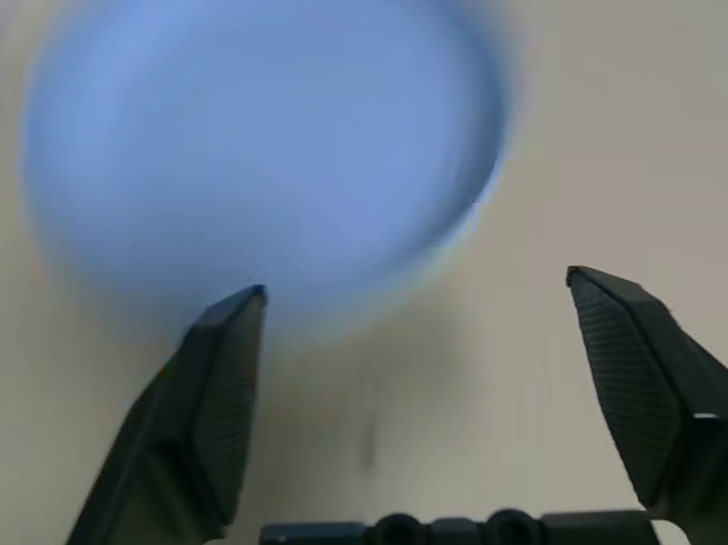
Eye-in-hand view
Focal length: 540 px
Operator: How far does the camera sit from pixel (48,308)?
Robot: 22.0cm
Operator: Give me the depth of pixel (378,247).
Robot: 21.5cm
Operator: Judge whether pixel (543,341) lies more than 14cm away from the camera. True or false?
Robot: true
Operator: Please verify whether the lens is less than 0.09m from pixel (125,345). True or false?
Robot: false
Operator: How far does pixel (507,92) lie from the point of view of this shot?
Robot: 23.6cm
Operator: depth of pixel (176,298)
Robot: 21.5cm
